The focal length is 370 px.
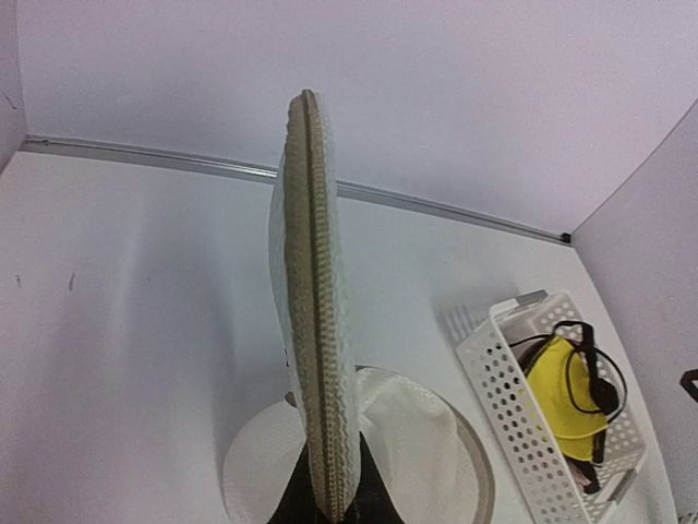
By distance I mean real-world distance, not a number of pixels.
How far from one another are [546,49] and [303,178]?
559 millimetres

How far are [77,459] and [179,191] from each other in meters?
0.32

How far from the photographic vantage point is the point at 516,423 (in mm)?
356

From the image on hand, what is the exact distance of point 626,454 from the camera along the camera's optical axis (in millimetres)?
368

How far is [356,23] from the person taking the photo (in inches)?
15.49

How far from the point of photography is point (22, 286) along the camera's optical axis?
277 mm

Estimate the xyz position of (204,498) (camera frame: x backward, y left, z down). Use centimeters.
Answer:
(-24.5, 11.0, 19.6)

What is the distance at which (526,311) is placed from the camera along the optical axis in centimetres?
46.7

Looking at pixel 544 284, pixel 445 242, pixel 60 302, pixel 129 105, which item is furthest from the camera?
pixel 544 284

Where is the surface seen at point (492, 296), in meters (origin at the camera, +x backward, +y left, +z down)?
(-0.539, -0.233, 0.061)

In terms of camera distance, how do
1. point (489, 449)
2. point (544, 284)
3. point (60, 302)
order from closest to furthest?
1. point (60, 302)
2. point (489, 449)
3. point (544, 284)

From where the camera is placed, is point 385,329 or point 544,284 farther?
point 544,284

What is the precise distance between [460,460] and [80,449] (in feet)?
0.98

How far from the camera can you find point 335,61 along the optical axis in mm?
432

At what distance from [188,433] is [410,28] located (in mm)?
506

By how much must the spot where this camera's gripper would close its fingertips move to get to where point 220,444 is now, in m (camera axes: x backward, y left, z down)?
(-0.186, 0.101, 0.108)

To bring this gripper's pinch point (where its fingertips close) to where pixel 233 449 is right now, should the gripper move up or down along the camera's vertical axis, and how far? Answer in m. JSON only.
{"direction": "down", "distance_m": 0.110}

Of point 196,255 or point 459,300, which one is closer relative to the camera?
point 196,255

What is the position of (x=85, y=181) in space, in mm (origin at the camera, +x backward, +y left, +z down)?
(-380, 314, -92)

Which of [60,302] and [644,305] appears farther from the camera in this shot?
[644,305]

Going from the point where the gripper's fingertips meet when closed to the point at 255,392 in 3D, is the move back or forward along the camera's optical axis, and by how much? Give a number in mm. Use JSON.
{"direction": "forward", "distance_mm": 228}

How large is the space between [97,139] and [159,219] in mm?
197

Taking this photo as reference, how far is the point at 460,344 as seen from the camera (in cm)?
43.2

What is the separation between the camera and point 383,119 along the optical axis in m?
0.51

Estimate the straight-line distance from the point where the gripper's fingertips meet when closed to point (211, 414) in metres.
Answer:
0.24

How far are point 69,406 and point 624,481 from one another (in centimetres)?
60.8

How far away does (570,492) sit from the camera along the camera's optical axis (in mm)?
282
